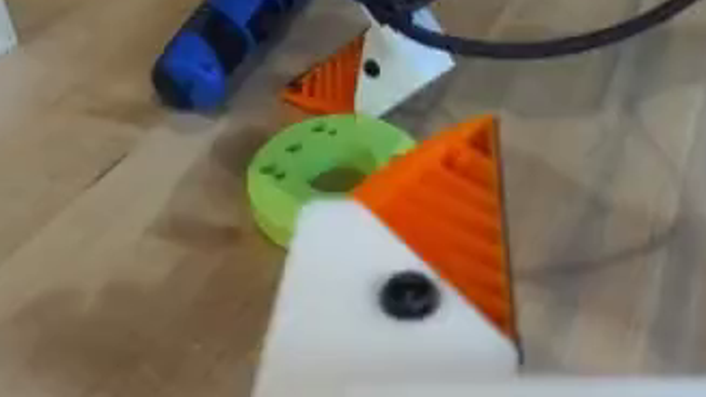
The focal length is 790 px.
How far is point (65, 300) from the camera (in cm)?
34.3
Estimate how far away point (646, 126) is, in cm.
45.8
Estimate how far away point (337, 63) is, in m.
0.43
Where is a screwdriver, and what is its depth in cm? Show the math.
Location: (227, 33)
Edge pixels: (203, 3), (261, 51)
Size in the image = √((261 - 203)² + (51 - 3)²) = 75 px
Real size ≈ 4.4 cm
Distance = focal length · real size / size in the image = 790 · 4.4 / 75 = 46.3 cm
